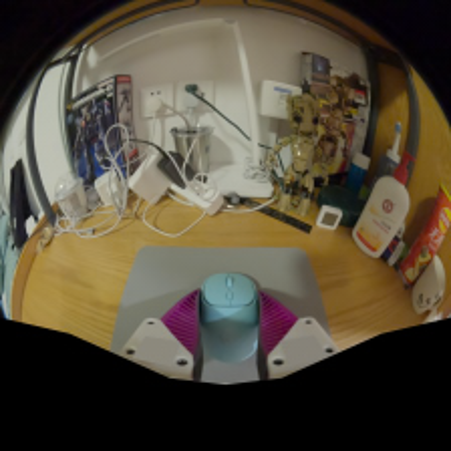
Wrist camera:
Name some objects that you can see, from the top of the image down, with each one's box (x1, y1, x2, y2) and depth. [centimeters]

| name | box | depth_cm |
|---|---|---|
| gold robot figure | [266, 85, 318, 215] | 31.6 |
| white power adapter | [183, 93, 199, 111] | 32.7 |
| white power adapter | [147, 97, 163, 117] | 31.5 |
| white power adapter | [129, 151, 171, 205] | 30.6 |
| white power adapter | [95, 169, 123, 205] | 29.1 |
| white power strip | [169, 183, 223, 215] | 29.4 |
| black ruler | [242, 199, 312, 234] | 32.1 |
| small white digital thermometer | [316, 205, 342, 230] | 28.5 |
| gray mouse pad | [111, 246, 330, 383] | 21.7 |

